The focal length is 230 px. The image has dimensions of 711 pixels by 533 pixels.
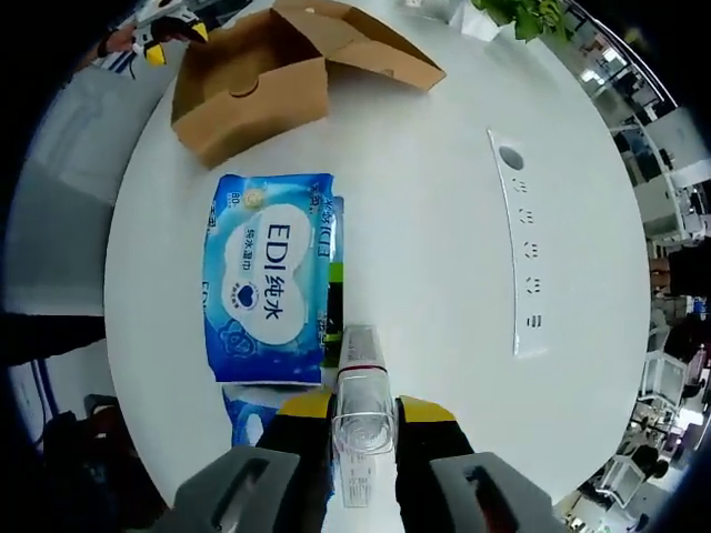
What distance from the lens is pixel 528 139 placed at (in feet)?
0.787

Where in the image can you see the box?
(261, 78)

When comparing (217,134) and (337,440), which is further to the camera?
(217,134)

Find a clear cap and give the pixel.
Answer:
[361, 405]

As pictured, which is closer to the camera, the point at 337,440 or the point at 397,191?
the point at 337,440

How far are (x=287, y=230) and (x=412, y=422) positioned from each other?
0.155 m

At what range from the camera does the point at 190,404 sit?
0.621 feet

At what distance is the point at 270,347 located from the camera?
0.169 m

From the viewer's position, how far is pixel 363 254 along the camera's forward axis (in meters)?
0.212

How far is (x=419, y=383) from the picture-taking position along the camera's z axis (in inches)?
8.25

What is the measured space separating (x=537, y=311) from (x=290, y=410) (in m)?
0.275

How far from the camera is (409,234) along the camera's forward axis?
216 millimetres

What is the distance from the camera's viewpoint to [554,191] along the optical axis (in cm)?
23.7

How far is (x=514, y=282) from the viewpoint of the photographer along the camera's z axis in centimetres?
22.2

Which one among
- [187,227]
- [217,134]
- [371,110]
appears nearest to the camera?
[217,134]

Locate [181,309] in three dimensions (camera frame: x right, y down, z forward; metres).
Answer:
(-0.197, 0.025, 0.195)

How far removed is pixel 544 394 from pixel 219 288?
393mm

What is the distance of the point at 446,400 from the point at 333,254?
183 millimetres

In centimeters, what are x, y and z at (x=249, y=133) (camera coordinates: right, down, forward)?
(-12.2, -16.1, 18.7)
